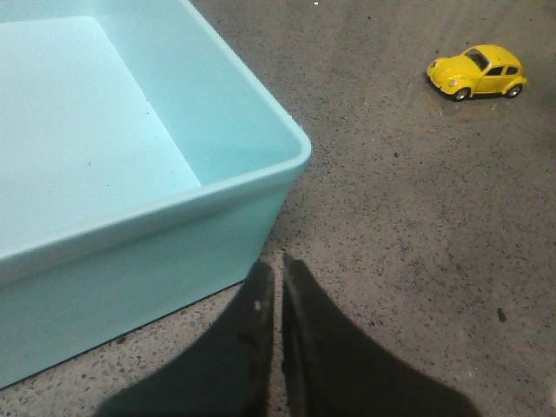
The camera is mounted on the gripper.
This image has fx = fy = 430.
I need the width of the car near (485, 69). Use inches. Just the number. 1.9
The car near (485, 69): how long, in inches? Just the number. 3.6
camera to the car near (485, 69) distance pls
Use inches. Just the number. 16.3
